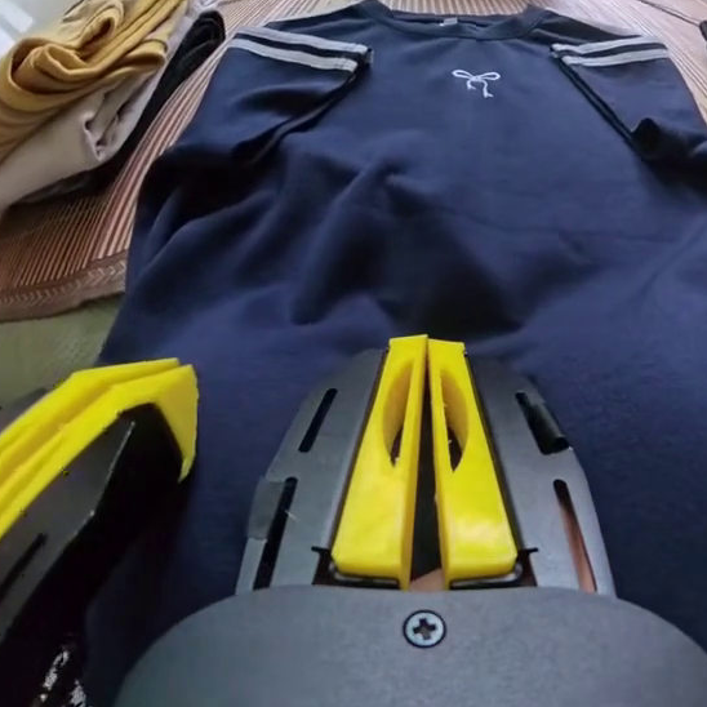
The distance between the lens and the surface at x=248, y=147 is 9.4 inches.
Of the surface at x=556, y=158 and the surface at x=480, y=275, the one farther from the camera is the surface at x=556, y=158.
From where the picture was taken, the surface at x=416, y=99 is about 10.3 inches away.
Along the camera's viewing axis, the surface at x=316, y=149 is 9.6 inches out.
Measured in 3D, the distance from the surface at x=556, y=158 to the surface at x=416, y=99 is 5.1 inches.
